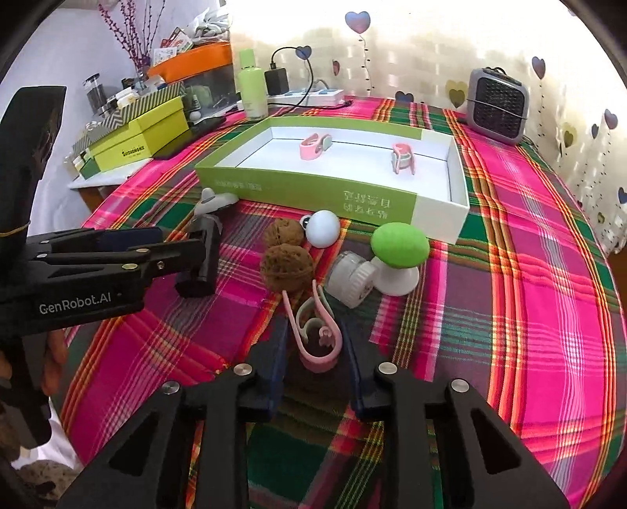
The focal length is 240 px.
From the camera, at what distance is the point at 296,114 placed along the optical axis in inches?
15.38

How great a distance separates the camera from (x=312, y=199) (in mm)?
182

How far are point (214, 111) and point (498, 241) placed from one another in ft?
2.332

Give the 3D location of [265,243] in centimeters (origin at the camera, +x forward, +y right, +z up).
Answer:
(15.3, -2.9, 1.2)

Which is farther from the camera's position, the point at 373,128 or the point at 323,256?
the point at 373,128

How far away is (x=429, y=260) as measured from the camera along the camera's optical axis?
0.151 meters

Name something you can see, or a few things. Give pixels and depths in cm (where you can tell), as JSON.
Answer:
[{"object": "green-walled white box", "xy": [274, 183], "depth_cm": 18.4}, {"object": "green-capped white stand", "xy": [398, 244], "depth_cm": 12.4}, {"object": "pink clip", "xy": [315, 336], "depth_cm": 12.0}, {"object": "white ball", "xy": [323, 228], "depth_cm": 15.3}, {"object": "black block", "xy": [209, 245]}]

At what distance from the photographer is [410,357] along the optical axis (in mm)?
113

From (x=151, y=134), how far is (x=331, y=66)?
462 millimetres

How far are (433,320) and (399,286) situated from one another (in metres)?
0.029

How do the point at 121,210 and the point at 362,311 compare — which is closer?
the point at 362,311

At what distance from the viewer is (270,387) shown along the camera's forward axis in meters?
0.073

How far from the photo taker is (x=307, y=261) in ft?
0.443

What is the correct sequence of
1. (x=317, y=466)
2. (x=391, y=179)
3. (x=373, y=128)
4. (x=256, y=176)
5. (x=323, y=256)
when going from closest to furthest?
(x=317, y=466), (x=323, y=256), (x=256, y=176), (x=391, y=179), (x=373, y=128)

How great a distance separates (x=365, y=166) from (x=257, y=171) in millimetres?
115

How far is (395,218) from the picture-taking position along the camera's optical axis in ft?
0.530

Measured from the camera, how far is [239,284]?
6.13 inches

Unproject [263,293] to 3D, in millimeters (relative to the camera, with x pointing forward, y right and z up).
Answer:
(149, -30, -19)
